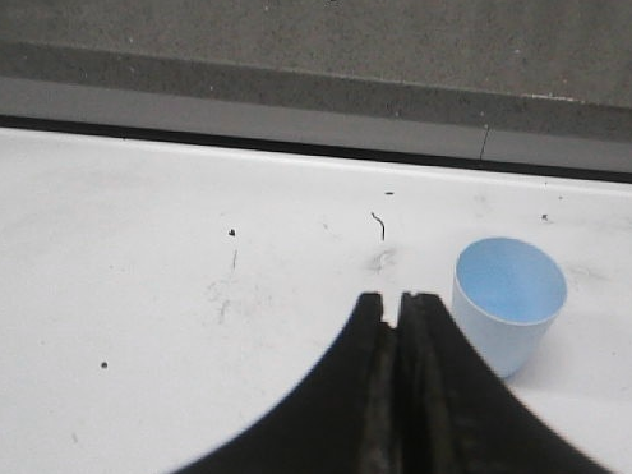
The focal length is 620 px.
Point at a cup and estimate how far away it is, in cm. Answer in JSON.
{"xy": [508, 284], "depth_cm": 46.7}
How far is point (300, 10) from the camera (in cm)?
62.9
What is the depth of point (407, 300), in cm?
12.3
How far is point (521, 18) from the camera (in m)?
0.677
